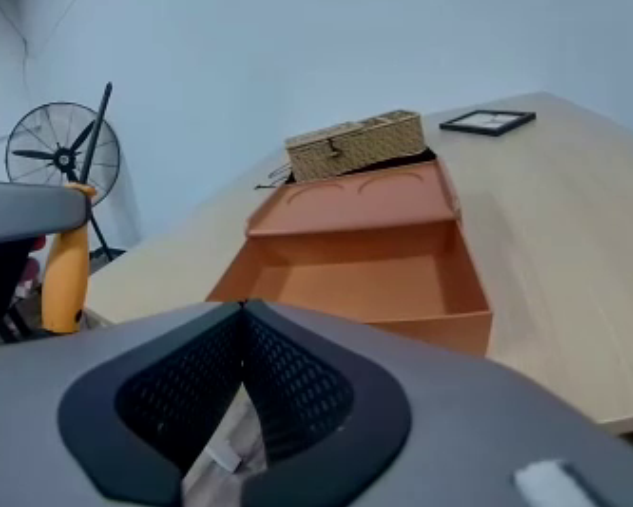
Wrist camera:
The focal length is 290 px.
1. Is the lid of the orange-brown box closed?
No, the lid of the box is open.
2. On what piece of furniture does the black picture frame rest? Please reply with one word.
Table
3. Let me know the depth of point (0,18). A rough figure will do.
Point (0,18) appears at a camera distance of 101cm.
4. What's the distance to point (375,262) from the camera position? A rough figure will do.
The z-distance from the camera to point (375,262) is 34cm.
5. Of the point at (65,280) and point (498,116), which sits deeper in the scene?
Seen from the camera, of the point at (65,280) and point (498,116) the further one is point (498,116).
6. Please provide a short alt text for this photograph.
An open orange-brown box, a woven basket and a black frame sit on a pale wooden surface, with a black fan standing in the background.
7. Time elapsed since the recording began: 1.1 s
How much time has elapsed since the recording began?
The elapsed time since the recording began is 1.1 s.
